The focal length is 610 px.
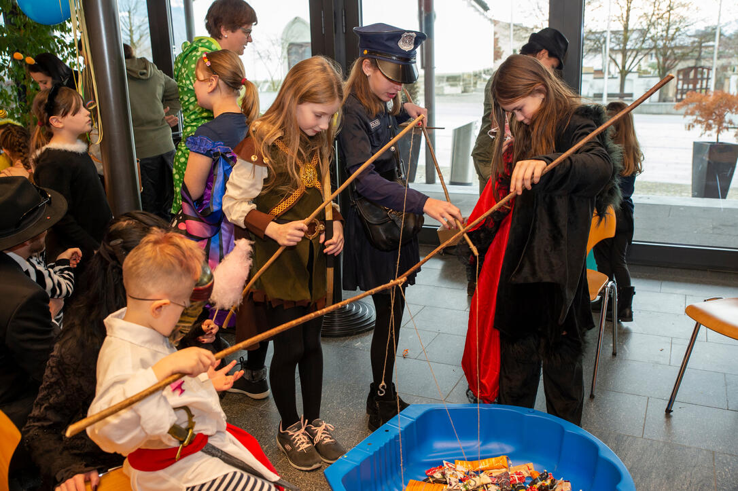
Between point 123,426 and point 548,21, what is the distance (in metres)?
3.86

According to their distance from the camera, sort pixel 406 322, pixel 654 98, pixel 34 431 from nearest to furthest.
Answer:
1. pixel 34 431
2. pixel 406 322
3. pixel 654 98

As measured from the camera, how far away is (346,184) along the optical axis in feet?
6.10

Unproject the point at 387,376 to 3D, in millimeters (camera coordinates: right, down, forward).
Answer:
(76, 535, 2504)

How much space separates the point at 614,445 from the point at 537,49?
81.7 inches

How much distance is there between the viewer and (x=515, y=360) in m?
2.12

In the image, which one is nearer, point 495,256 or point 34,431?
point 34,431

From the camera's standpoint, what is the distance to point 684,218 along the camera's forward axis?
4281mm

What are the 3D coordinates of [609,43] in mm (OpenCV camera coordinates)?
(1615, -1357, 4129)

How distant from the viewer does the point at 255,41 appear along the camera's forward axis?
4.75 m

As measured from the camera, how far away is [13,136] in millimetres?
3215

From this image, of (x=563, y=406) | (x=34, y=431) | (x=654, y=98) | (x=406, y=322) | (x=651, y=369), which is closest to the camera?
(x=34, y=431)

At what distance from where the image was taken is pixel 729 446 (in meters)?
2.21

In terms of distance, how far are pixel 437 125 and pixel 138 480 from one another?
4109 millimetres

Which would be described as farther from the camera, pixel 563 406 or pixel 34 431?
pixel 563 406

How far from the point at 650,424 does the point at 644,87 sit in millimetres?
2616

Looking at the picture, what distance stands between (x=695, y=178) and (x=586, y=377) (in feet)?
7.17

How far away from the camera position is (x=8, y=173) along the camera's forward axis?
293cm

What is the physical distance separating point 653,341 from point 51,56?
3.77m

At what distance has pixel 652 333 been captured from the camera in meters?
3.18

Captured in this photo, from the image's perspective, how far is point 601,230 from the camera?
2.61 metres

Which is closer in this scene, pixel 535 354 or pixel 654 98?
pixel 535 354

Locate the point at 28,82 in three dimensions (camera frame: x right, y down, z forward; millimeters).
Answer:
(-2298, -1102, 4148)
